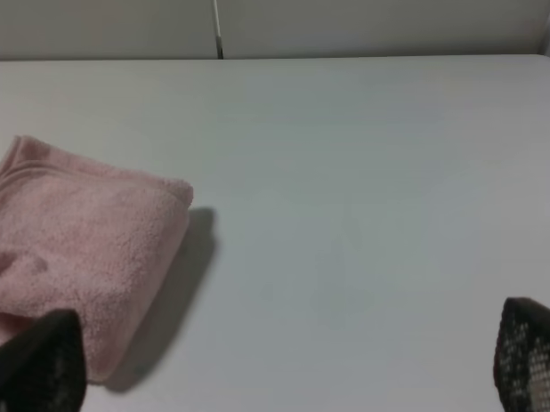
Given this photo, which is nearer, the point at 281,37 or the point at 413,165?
the point at 413,165

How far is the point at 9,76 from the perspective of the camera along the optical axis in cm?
65.0

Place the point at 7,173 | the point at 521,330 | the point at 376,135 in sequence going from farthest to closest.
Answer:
the point at 376,135
the point at 7,173
the point at 521,330

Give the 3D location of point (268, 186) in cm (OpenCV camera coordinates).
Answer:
(-0.6, -1.8, 49.7)

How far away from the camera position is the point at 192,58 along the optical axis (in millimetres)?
689

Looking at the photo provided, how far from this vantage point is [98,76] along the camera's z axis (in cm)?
64.7

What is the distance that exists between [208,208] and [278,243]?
76 mm

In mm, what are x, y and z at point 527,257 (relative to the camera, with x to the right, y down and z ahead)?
(193, 39, 418)

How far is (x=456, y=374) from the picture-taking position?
0.339 metres

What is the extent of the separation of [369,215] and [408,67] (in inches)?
10.23

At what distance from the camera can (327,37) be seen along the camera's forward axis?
2.195 ft

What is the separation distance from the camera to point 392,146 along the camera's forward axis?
53.9 cm

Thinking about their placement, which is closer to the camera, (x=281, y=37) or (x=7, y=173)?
(x=7, y=173)

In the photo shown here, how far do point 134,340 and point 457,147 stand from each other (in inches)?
13.94

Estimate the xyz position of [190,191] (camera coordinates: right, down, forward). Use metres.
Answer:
(-0.067, -0.011, 0.432)

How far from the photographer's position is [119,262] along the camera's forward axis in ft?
1.162

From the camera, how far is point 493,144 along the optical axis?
53.7 centimetres

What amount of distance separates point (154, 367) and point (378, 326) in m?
0.152

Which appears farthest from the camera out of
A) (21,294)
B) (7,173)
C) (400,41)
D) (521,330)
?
(400,41)

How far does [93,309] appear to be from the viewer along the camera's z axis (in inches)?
12.62

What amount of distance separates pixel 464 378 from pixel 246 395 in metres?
0.134

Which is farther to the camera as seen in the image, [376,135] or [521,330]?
[376,135]

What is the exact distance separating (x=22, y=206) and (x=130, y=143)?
0.154 meters
